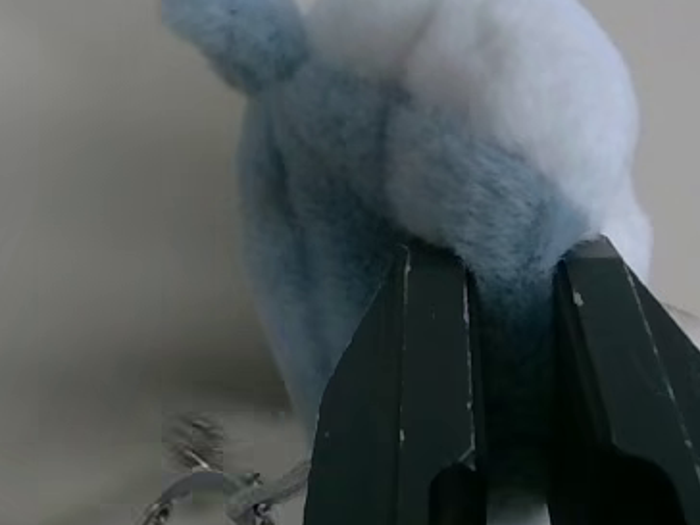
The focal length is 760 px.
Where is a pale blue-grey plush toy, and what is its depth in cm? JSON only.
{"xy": [449, 106], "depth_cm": 8.2}
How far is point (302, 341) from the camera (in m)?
0.097
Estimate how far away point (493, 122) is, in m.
0.080
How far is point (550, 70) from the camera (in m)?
0.083
